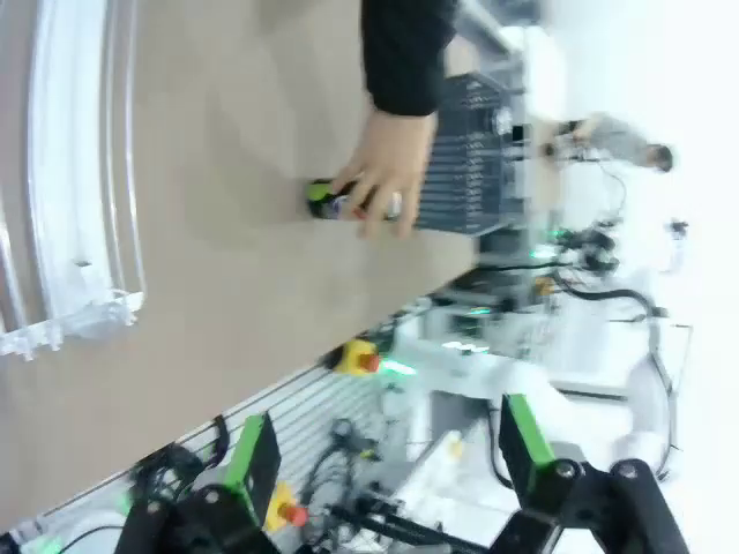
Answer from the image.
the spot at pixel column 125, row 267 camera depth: 35.2 centimetres.
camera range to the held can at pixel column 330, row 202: 53.9 centimetres.
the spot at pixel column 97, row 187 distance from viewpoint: 30.8 centimetres.
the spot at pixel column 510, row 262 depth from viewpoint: 240.3 centimetres.
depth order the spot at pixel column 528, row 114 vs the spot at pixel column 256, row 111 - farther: The spot at pixel column 528, row 114.
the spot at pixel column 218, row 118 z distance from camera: 41.2 centimetres.
